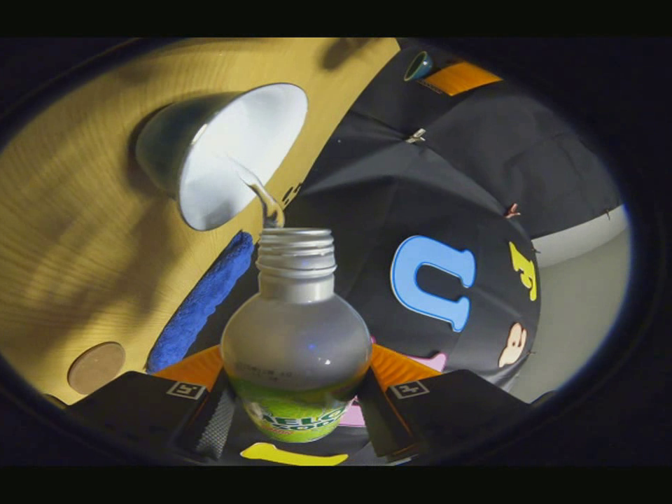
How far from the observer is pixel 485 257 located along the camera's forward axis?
2.016ft

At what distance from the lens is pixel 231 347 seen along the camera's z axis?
0.072 meters

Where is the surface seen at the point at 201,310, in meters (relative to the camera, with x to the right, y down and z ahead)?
(-0.197, 0.100, 0.279)

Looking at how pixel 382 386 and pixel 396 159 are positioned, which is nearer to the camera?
pixel 382 386

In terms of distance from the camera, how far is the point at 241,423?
0.318 m

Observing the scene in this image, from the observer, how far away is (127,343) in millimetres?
123

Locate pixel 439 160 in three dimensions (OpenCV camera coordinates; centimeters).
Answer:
(33.4, -31.5, 58.6)

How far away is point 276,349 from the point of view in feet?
0.219

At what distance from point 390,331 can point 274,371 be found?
19.58 inches

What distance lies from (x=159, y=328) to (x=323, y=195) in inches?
22.81

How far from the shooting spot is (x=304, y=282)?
78 millimetres

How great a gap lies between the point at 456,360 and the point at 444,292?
25.0 cm

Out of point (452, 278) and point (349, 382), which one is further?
point (452, 278)

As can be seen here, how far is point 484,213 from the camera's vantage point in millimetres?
615

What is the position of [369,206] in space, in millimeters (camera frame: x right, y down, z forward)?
(100, -151, 637)

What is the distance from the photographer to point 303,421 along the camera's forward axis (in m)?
0.076

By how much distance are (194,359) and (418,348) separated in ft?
1.809

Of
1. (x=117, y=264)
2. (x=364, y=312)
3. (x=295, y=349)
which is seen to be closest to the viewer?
(x=295, y=349)

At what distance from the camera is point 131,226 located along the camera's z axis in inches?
3.63

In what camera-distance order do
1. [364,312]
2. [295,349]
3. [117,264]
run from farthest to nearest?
[364,312] > [117,264] > [295,349]

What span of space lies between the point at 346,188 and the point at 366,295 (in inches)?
13.84

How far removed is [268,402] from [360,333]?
51 mm

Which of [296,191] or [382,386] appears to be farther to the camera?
[296,191]
